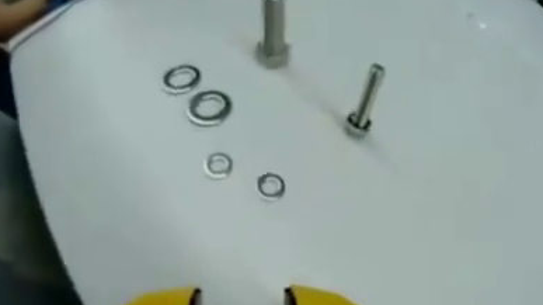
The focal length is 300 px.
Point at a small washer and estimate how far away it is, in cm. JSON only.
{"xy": [180, 80], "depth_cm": 25.7}
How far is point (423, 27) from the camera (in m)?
0.293
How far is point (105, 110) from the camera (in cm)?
24.5
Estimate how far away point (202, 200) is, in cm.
18.9
